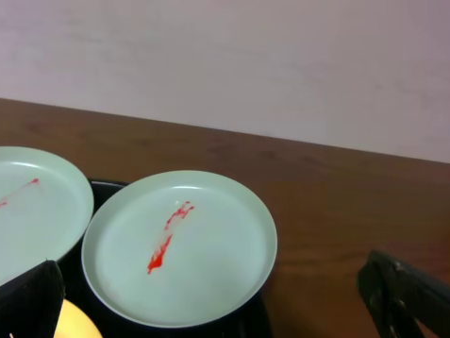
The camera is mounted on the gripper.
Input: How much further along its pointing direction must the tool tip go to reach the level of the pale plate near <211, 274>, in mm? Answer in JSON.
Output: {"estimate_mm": 139}
